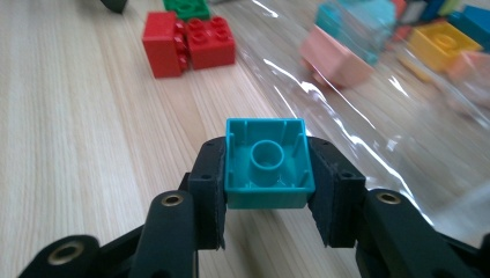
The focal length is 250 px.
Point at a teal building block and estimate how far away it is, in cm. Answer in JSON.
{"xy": [258, 136], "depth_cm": 9.9}
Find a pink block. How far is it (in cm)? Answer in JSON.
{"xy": [346, 71], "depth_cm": 15.4}
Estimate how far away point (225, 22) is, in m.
0.184
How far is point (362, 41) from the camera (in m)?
0.176
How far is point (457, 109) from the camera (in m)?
0.167
